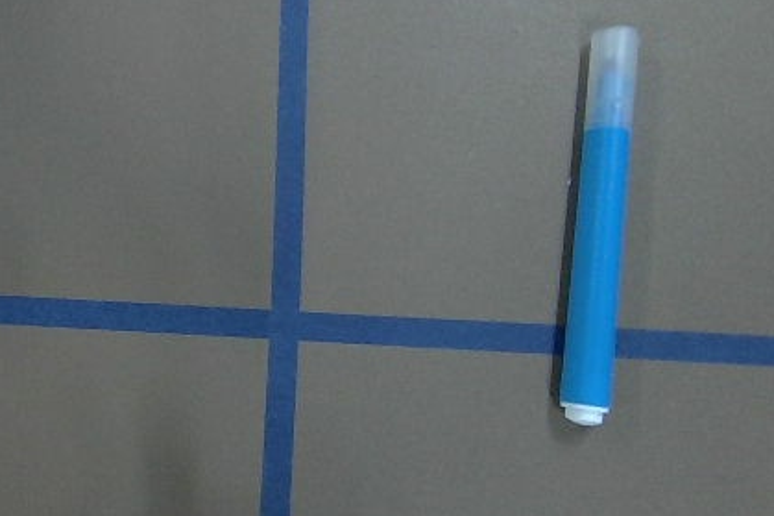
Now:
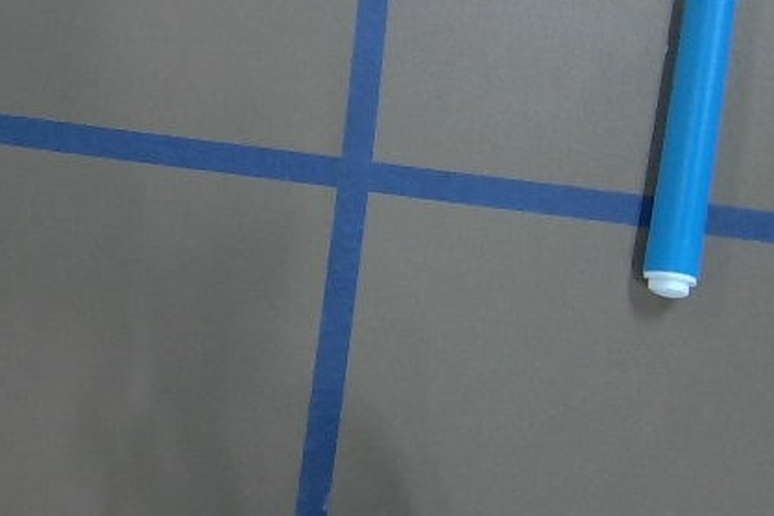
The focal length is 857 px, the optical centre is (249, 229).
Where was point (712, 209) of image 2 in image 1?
[621, 336]
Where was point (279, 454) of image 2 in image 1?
out of view
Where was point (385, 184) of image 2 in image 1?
[313, 332]
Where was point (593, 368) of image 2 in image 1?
[520, 494]
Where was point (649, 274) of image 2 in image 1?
[565, 404]
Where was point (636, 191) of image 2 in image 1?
[549, 322]
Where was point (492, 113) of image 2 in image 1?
[409, 257]
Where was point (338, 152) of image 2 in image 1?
[268, 305]
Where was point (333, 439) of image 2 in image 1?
out of view
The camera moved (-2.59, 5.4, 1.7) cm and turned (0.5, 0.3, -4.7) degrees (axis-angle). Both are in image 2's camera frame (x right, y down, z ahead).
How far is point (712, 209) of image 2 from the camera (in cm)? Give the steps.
Match in image 1: (621, 336)
Lens distortion: small
Corrected for the turn = (621, 336) rotated by (-0.5, -0.3, 4.7) degrees = (606, 373)
Shift in y = 373 − 209 = 164 px
Pixels from centre = 373 − 229 = 144 px
Depth = (focal length × move down − pixels from centre × move ahead) ÷ shift = (857 × 5.4 − 144 × 1.7) ÷ 164 = (4627.8 − 244.8) ÷ 164 = 4383 ÷ 164 = 26.7 cm
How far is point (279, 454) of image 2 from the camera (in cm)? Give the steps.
Match in image 1: out of view, so can't triangulate
Estimated depth ≈ 26.5 cm
